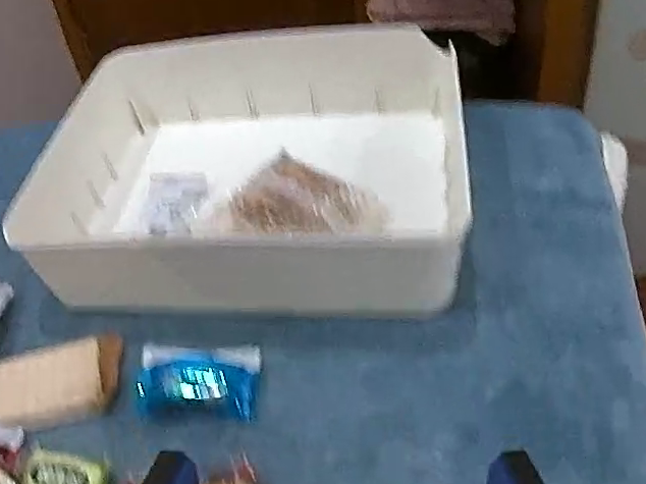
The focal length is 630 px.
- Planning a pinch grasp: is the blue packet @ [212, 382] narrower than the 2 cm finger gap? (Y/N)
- N
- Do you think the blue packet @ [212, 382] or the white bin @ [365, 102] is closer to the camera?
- the blue packet
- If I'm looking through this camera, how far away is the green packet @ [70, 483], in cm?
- approx. 34.3 cm
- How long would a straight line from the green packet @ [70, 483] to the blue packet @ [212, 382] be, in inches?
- approx. 4.3 in
